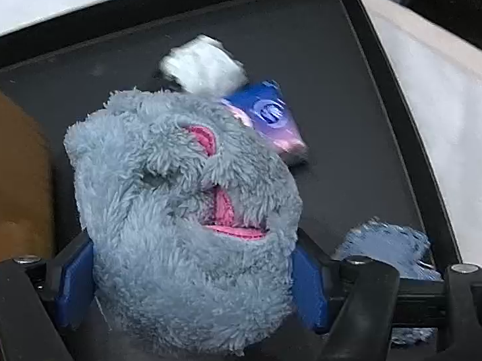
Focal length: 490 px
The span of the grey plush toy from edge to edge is 6.0cm.
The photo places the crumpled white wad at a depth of 28.7cm.
